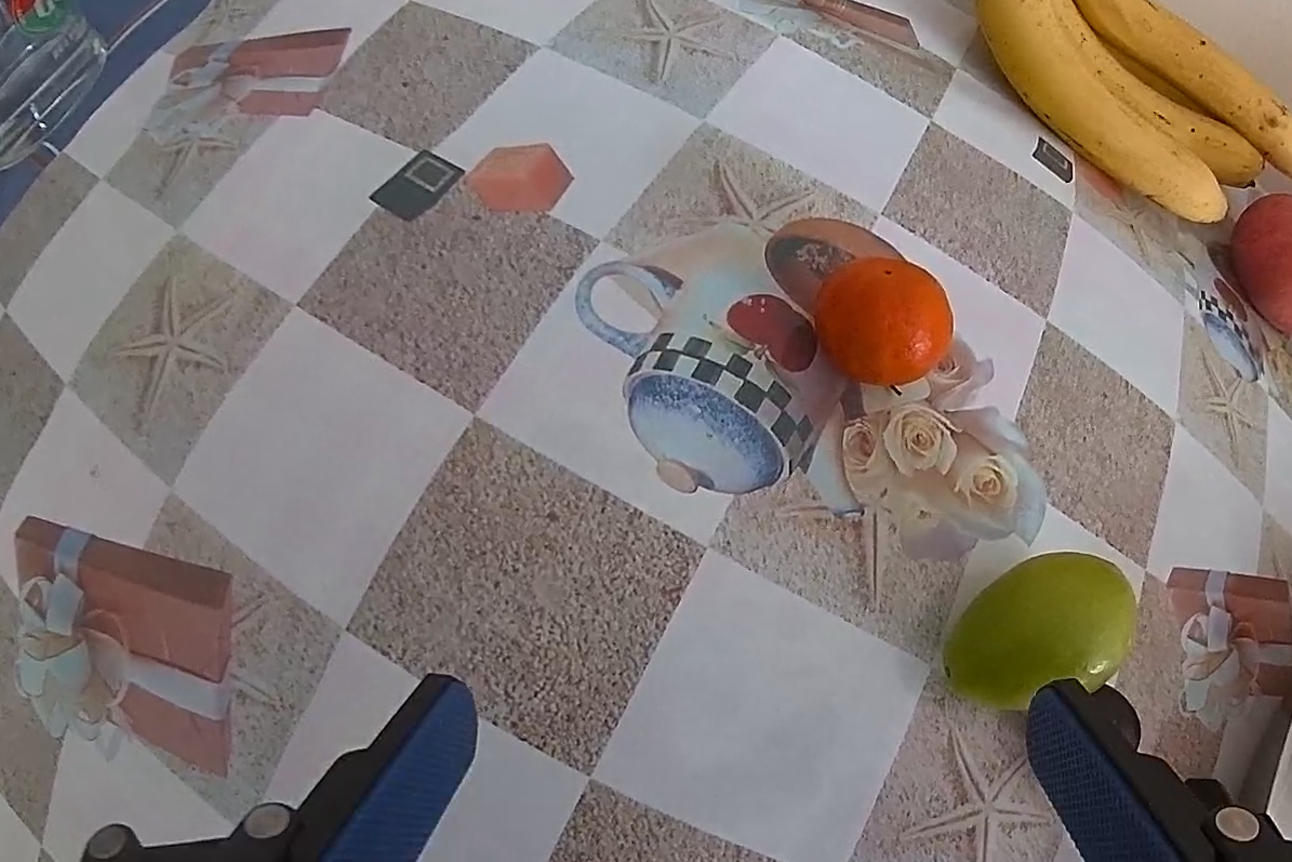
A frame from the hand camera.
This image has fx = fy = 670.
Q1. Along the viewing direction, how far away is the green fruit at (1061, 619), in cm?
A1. approx. 14.4 centimetres

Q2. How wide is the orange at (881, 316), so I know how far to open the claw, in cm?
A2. approx. 3.7 centimetres

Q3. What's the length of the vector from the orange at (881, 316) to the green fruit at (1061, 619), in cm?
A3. approx. 8.6 centimetres

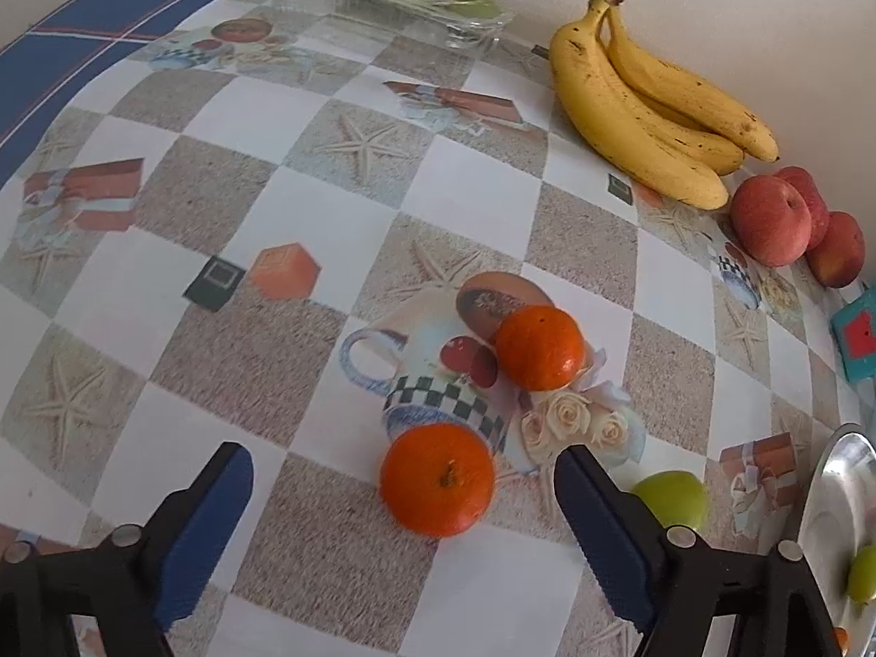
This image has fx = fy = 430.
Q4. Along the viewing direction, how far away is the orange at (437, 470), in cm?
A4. approx. 13.1 centimetres

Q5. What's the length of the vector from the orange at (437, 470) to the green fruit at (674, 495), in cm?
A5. approx. 10.2 centimetres

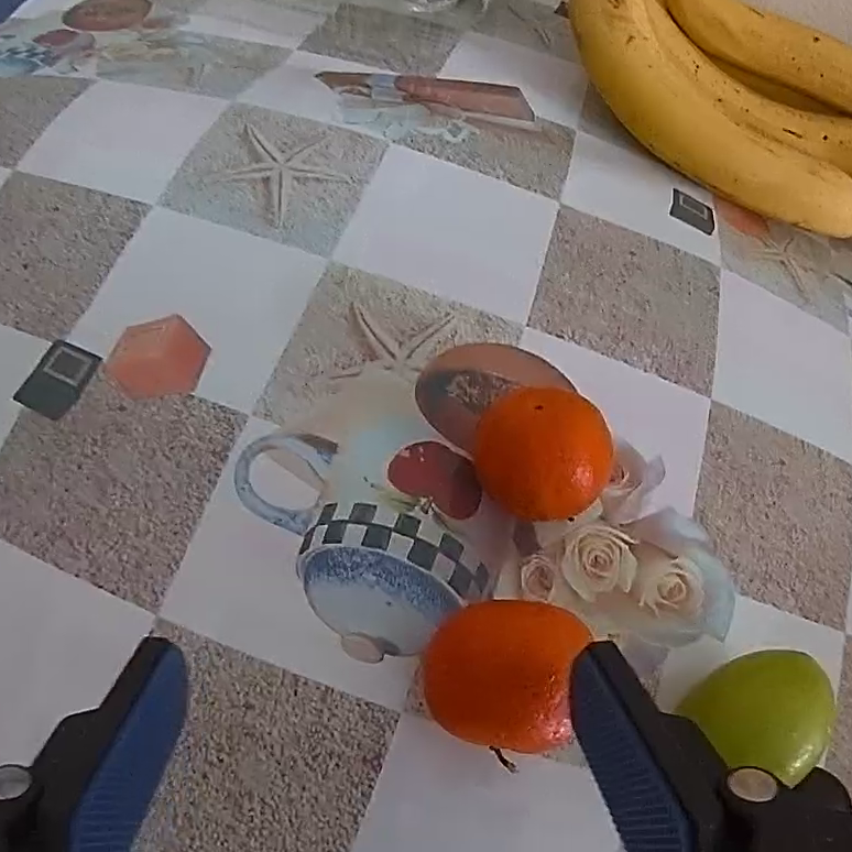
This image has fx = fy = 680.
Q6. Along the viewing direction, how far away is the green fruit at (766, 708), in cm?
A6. approx. 13.5 centimetres

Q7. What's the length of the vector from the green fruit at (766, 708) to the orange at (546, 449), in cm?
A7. approx. 8.5 centimetres

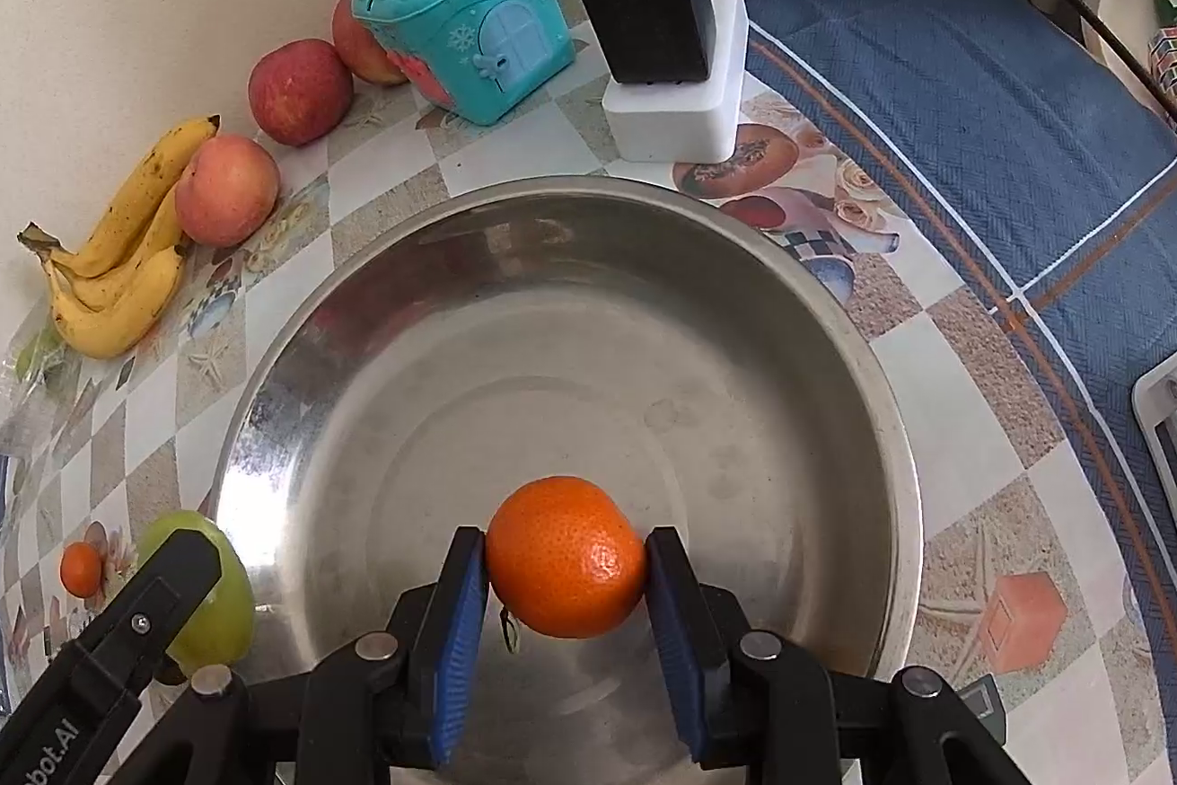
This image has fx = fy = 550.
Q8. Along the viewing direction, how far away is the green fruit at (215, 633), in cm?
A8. approx. 13.0 centimetres

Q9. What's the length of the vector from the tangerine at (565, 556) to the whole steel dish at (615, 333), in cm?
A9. approx. 9.9 centimetres

